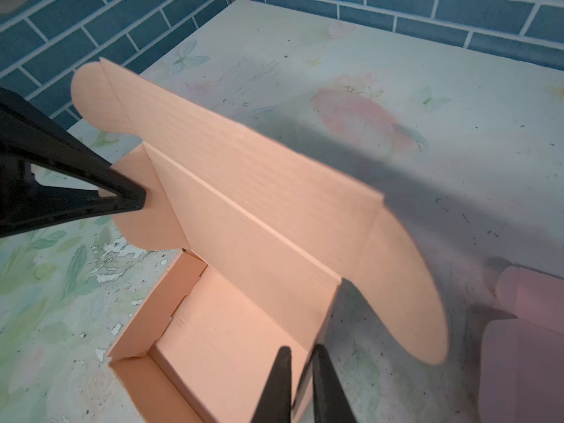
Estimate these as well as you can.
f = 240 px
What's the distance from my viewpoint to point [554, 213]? 213 mm.
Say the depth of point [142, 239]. The depth is 198 mm.
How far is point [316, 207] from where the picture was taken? It's 78 mm away.
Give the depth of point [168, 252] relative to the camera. Close to 301 mm.
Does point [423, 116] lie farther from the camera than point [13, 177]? Yes
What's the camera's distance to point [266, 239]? It's 120 mm away.
